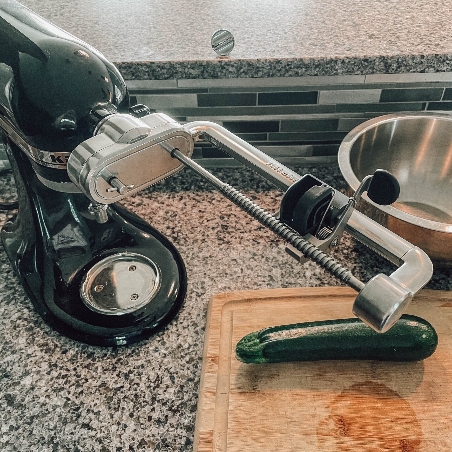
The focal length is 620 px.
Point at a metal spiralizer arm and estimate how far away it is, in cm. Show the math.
Pixel: (173, 148)
Edges: (95, 135), (428, 279)
Size in the image = sqrt((428 - 95)^2 + (279 - 135)^2) = 363 px
Real size ≈ 31.9 cm
Distance from the camera = focal length * real size / size in the image = 620 * 31.9 / 363 = 54.5 cm
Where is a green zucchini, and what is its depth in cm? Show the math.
Pixel: (340, 342)
Edges: (235, 347), (437, 338)
Size in the image = sqrt((437 - 235)^2 + (347 - 338)^2) = 202 px
Real size ≈ 22.8 cm
Distance from the camera = focal length * real size / size in the image = 620 * 22.8 / 202 = 70.0 cm
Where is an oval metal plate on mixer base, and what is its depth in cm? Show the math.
Pixel: (120, 284)
Edges: (82, 297), (158, 271)
Size in the image = sqrt((158 - 82)^2 + (297 - 271)^2) = 80 px
Real size ≈ 10.1 cm
Distance from the camera = focal length * real size / size in the image = 620 * 10.1 / 80 = 78.3 cm
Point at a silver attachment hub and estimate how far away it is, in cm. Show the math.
Pixel: (127, 156)
Edges: (71, 180), (186, 130)
Size in the image = sqrt((186 - 71)^2 + (180 - 130)^2) = 125 px
Real size ≈ 11.2 cm
Distance from the camera = focal length * real size / size in the image = 620 * 11.2 / 125 = 55.6 cm
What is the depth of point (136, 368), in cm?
72.8
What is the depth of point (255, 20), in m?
1.043
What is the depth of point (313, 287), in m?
0.795
